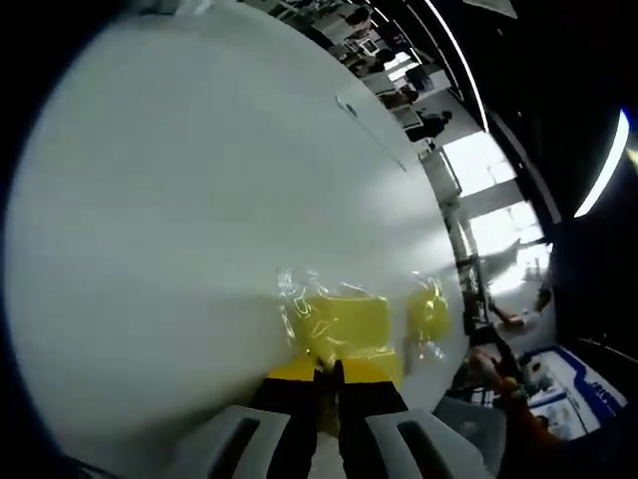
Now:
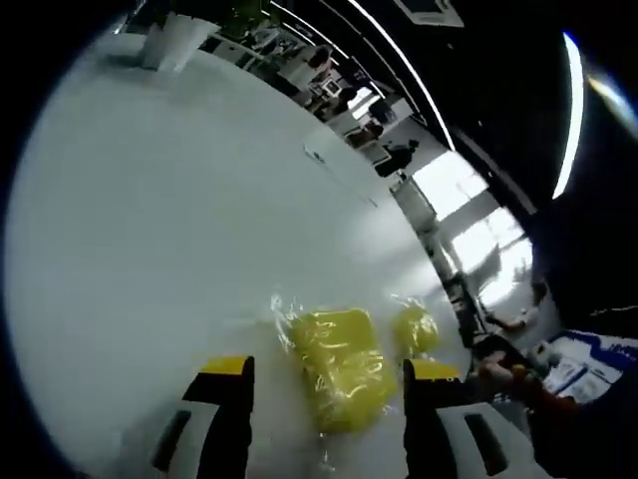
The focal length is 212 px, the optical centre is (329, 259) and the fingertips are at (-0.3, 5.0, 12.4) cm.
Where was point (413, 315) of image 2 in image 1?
[429, 297]
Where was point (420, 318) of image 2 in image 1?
[434, 302]
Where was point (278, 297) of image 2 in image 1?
[289, 277]
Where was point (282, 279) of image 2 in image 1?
[298, 247]
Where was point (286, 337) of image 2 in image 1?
[291, 327]
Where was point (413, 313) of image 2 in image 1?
[429, 295]
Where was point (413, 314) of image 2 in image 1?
[429, 296]
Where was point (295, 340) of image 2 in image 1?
[301, 332]
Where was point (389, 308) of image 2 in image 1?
[405, 284]
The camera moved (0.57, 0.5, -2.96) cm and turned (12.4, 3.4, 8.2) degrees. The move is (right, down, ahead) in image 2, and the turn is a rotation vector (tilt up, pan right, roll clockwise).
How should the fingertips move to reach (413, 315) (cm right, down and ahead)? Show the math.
Match in image 1: (429, 297)
Lens distortion: too large to triangulate
Depth by eye ≈ 29.5 cm
Right of the camera ≈ 12.7 cm
Down from the camera ≈ 8.4 cm
Offset = (right, down, depth) − fingertips = (12.7, 8.4, 29.5) − (-0.3, 5.0, 12.4) = (13.0, 3.4, 17.1) cm
Is that point where the fingertips would close? no
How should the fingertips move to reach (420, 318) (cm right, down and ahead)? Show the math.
Match in image 1: (434, 302)
Lens distortion: too large to triangulate
Depth by eye ≈ 29.0 cm
Right of the camera ≈ 13.7 cm
Down from the camera ≈ 8.9 cm
Offset = (right, down, depth) − fingertips = (13.7, 8.9, 29.0) − (-0.3, 5.0, 12.4) = (14.0, 3.9, 16.6) cm
Is that point where the fingertips would close? no
